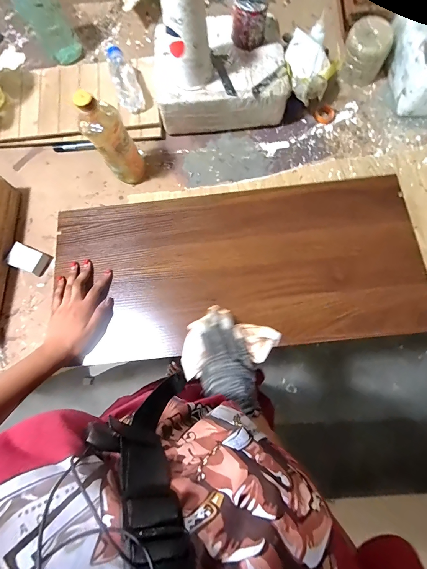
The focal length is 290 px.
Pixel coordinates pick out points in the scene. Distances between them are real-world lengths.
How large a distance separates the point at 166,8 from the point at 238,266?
0.42m

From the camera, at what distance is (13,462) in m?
0.19

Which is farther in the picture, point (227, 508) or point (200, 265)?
point (200, 265)

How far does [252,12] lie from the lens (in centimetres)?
51.6

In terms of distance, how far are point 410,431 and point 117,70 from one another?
1793 mm

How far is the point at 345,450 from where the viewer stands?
4.194ft

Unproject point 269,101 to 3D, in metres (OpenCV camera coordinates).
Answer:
(0.113, -0.366, 0.579)

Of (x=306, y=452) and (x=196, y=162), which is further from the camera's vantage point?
(x=306, y=452)

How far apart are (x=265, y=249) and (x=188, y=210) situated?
177mm

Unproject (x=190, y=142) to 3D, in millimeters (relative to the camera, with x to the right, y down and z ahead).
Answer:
(-51, -322, 659)

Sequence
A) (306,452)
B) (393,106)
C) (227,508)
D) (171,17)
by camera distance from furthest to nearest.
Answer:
(306,452) → (393,106) → (171,17) → (227,508)

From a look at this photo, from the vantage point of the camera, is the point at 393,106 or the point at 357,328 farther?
the point at 393,106

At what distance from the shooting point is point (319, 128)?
656mm

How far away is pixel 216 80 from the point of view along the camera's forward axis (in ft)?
1.88

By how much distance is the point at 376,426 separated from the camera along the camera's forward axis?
129.8 centimetres

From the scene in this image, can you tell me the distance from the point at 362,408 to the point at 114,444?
1395mm

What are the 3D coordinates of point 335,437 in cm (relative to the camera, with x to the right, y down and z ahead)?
(54.7, 68.9, 129.3)

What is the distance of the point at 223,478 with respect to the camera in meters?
0.21

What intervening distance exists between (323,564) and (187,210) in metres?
0.55

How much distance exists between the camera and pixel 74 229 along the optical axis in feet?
2.00

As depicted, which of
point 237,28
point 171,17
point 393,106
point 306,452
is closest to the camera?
point 171,17

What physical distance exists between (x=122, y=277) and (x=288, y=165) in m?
0.43

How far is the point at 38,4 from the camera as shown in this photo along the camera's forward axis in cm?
59.4
